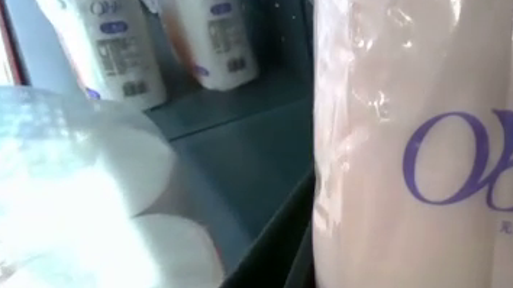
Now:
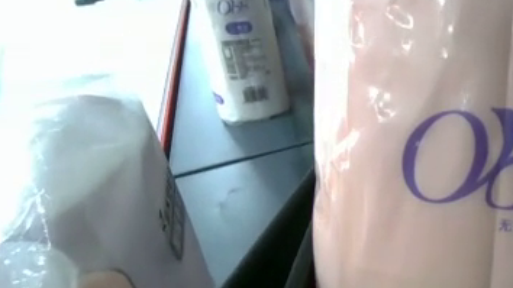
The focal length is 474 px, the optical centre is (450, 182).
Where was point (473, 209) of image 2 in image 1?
moved
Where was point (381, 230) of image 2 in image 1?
moved
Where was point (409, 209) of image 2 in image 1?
moved
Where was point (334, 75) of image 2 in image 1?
on the gripper
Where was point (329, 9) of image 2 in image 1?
on the gripper
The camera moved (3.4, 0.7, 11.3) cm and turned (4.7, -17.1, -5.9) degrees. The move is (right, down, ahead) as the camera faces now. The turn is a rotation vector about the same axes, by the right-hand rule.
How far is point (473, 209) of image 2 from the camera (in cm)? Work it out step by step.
Same point in image 1: it moved, so can't triangulate
Estimated depth ≈ 7.3 cm
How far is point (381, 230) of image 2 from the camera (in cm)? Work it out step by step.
Same point in image 1: it moved, so can't triangulate
Estimated depth ≈ 7.6 cm
